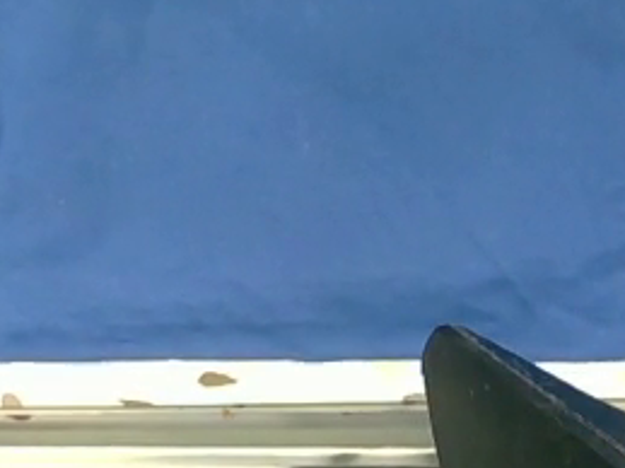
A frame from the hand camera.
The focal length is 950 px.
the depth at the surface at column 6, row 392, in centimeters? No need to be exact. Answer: 33 centimeters
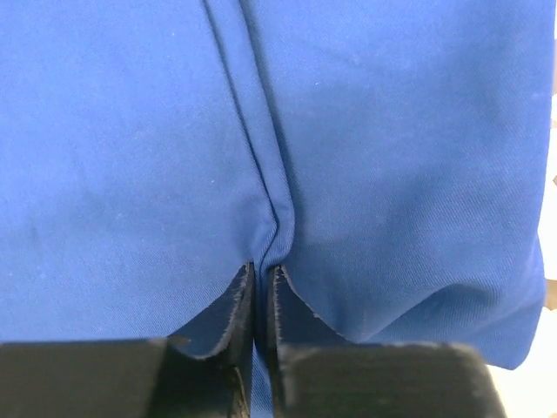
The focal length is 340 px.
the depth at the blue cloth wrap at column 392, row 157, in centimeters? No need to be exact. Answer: 12 centimeters
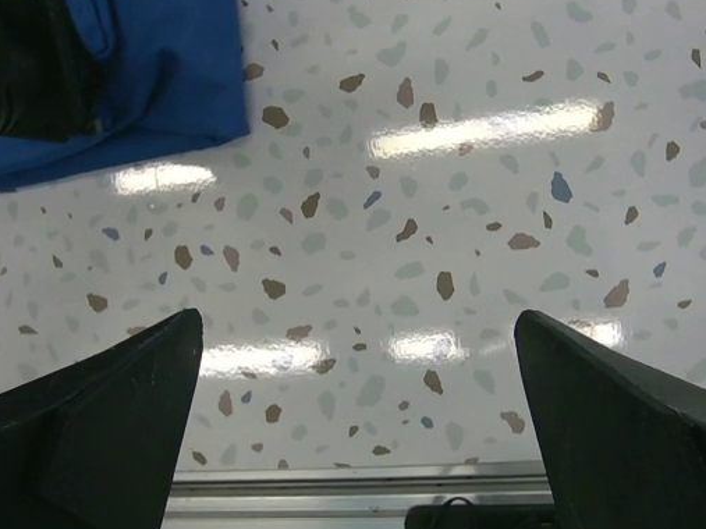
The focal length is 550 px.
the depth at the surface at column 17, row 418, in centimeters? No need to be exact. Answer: 8 centimeters
